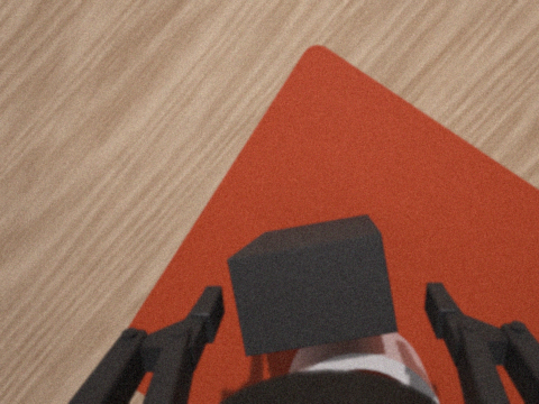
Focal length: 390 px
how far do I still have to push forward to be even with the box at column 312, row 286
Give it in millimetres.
15mm
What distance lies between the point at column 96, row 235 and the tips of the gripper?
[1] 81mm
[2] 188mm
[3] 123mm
[2] 188mm
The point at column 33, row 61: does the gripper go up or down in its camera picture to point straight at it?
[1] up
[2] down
[1] up
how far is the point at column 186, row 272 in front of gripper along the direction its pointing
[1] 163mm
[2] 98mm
[2] 98mm
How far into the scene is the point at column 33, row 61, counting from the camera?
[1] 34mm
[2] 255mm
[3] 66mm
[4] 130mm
[2] 255mm
